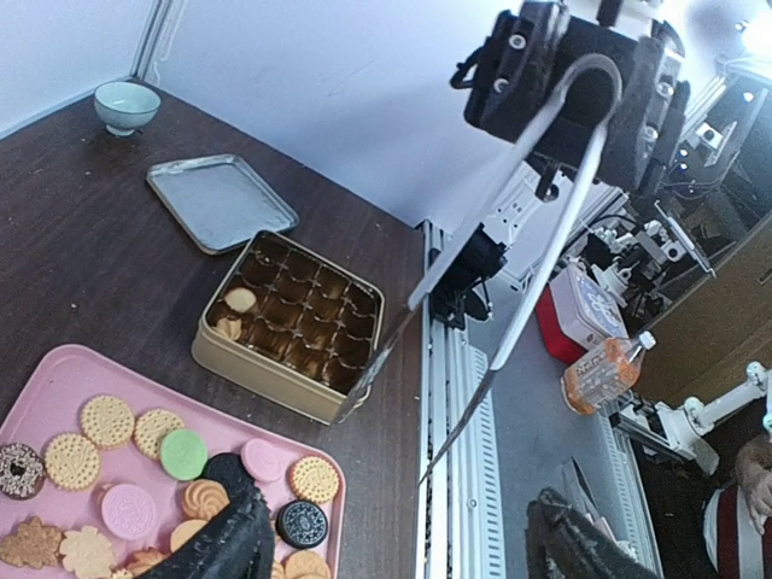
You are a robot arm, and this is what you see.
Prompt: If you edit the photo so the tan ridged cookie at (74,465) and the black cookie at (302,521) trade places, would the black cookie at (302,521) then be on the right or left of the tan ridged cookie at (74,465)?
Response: Left.

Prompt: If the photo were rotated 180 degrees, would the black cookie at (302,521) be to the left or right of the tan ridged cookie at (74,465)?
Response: Left.

